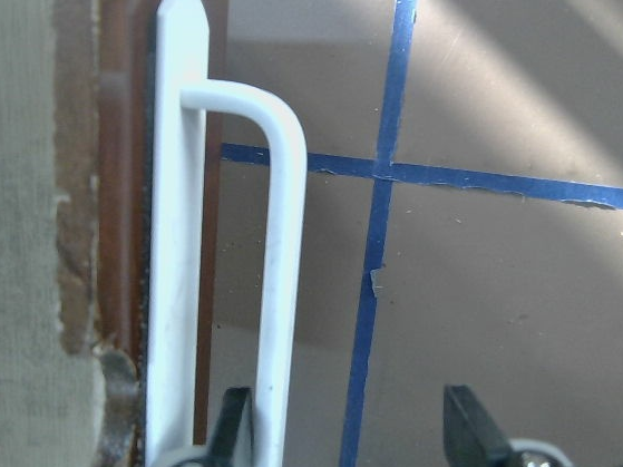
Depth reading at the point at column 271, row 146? 15.0 cm.
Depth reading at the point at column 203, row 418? 19.2 cm.
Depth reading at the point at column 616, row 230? 25.4 cm.
